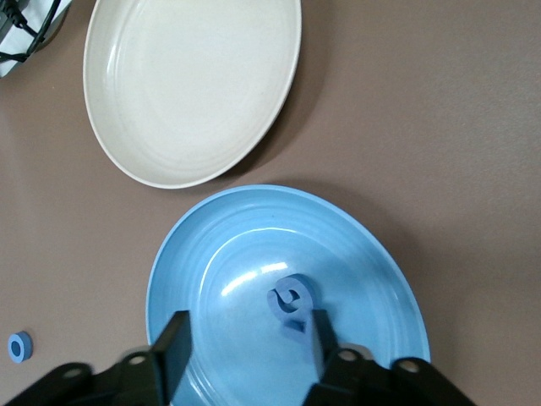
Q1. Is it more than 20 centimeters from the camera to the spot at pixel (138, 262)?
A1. Yes.

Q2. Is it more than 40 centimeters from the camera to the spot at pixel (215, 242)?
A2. No.

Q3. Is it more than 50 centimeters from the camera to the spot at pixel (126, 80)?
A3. No.

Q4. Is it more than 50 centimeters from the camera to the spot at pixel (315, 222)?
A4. No.

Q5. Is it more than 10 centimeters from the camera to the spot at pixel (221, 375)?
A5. Yes.

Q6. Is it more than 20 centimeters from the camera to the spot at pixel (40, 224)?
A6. Yes.

